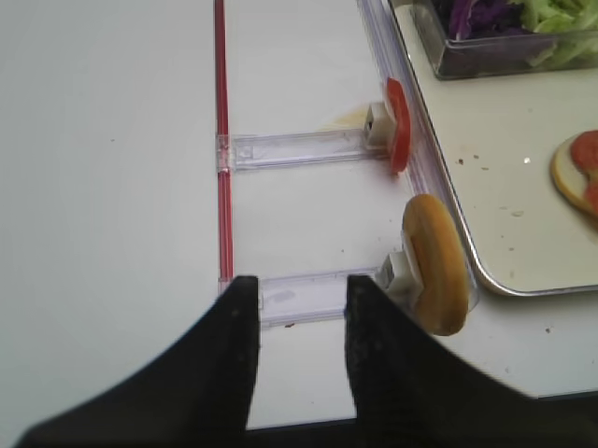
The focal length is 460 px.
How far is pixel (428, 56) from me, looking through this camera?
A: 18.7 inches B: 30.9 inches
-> A
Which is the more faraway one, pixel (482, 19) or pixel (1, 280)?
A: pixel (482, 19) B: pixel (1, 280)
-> A
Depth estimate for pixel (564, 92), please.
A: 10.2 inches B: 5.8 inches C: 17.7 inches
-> C
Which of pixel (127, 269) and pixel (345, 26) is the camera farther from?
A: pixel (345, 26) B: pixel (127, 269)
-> A
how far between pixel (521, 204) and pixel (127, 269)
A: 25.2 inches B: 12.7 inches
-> B
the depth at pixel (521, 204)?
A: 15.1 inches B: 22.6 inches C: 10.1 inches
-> A
